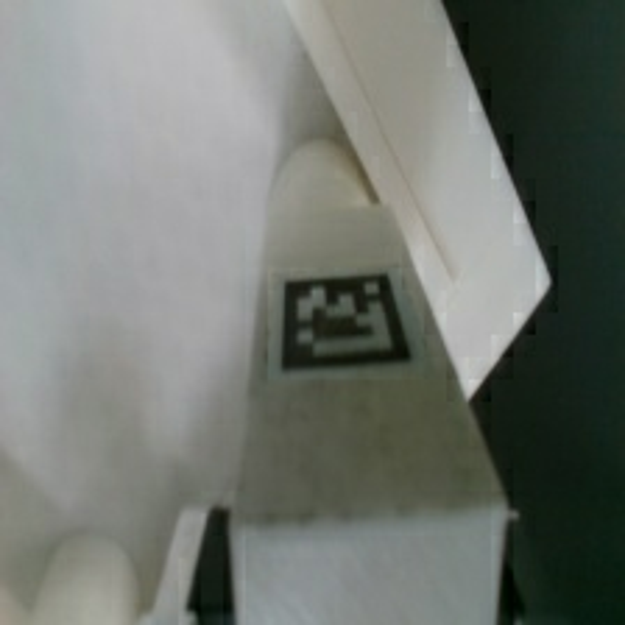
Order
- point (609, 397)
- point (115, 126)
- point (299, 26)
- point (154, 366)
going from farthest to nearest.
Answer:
point (609, 397)
point (154, 366)
point (115, 126)
point (299, 26)

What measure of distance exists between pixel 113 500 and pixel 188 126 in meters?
0.083

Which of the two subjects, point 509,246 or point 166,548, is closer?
point 509,246

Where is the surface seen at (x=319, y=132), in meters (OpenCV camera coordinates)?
(0.001, -0.031, 0.137)

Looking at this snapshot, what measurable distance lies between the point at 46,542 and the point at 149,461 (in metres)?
0.042

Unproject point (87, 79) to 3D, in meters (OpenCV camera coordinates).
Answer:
(-0.065, -0.036, 0.125)

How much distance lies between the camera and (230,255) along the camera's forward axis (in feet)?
0.469

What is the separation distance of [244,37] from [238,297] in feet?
0.152

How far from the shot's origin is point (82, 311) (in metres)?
0.141

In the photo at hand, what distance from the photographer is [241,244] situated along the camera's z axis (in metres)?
0.143

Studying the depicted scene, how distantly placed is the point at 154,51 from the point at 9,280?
6.1 centimetres

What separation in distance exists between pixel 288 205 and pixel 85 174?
0.063 m

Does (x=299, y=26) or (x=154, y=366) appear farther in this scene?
(x=154, y=366)

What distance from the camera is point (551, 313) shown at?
0.550 feet

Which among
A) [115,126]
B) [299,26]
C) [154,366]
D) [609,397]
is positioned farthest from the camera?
[609,397]

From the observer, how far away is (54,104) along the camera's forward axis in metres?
0.125

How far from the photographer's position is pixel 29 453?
151 mm

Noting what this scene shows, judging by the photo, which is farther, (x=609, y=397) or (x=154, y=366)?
(x=609, y=397)

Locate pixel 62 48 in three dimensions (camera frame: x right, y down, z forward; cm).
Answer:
(-7.0, -4.0, 12.2)

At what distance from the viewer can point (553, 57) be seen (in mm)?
142

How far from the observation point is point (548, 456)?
0.186 meters

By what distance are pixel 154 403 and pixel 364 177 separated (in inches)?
3.32

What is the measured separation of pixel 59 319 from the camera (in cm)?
14.1
